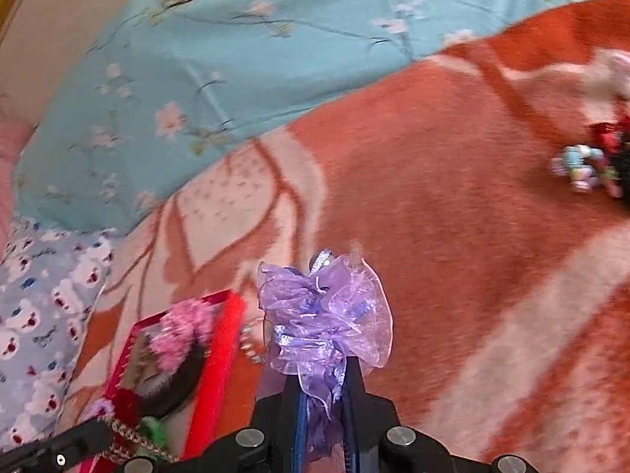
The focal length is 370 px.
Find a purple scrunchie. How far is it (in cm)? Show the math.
Position in the image: (330, 314)
Edge pixels: (269, 366), (391, 339)
Size in pixels = sqrt((391 - 269)^2 + (366 - 339)^2) = 125 px
Real size: about 4.0 cm
Depth = focal length * real size / size in pixels = 370 * 4.0 / 125 = 11.8 cm
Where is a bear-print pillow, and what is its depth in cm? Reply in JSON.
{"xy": [11, 364], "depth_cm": 46.7}
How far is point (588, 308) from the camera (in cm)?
16.8
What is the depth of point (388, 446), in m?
0.075
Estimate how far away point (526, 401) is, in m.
0.165
